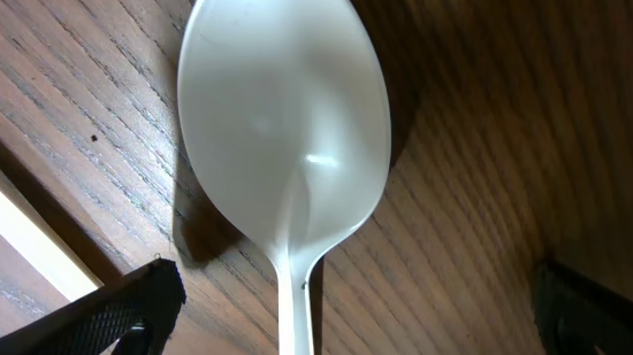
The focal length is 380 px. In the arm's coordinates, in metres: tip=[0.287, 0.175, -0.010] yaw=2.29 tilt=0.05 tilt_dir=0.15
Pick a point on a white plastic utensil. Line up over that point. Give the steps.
White plastic utensil: pixel (283, 92)
Where the gripper would land: (347, 269)
Gap right in the picture: about -0.011 m
Gap up in the picture: about 0.052 m
Picture right, in the arm's axes = (cos(yaw), sin(yaw)) = (cos(2.29), sin(2.29)) = (-0.659, 0.752)
Picture up, in the arm's axes = (-sin(yaw), cos(yaw)) = (-0.752, -0.659)
Move = gap right * picture right + gap up * picture up = -0.011 * (-0.659, 0.752) + 0.052 * (-0.752, -0.659) = (-0.032, -0.043) m
Target = tip + move = (0.287, 0.175) + (-0.032, -0.043) = (0.255, 0.132) m
Length of the move = sqrt((-0.032)^2 + (-0.043)^2) = 0.054 m
Lined up before moving (within 0.02 m)? 0.054 >= 0.02, so no
